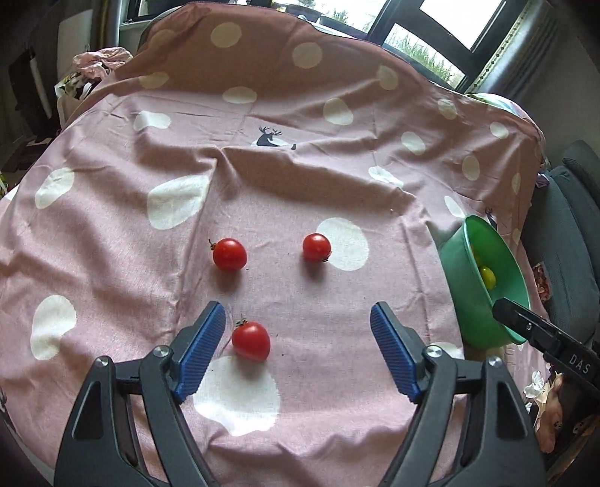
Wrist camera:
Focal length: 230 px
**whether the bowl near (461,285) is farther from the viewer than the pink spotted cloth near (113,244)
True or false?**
true

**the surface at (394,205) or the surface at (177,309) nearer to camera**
surface at (177,309)

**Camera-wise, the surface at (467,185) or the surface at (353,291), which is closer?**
surface at (353,291)

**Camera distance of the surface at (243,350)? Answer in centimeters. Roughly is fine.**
15

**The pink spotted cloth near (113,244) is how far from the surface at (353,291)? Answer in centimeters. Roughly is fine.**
24

